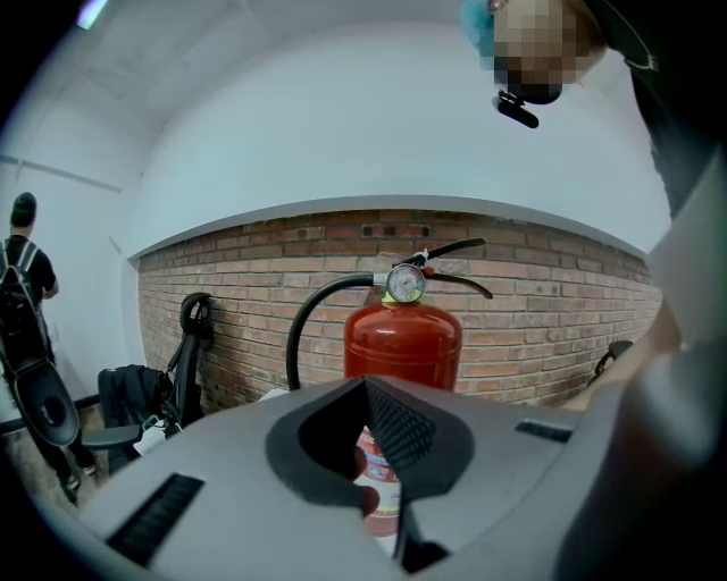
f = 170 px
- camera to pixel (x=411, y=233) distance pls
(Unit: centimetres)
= 54.2
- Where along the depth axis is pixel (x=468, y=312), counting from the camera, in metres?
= 0.513
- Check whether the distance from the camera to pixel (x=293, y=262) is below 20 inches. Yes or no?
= no
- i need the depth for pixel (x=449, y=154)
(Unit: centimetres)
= 37.4
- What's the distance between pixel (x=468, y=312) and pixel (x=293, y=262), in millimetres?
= 645
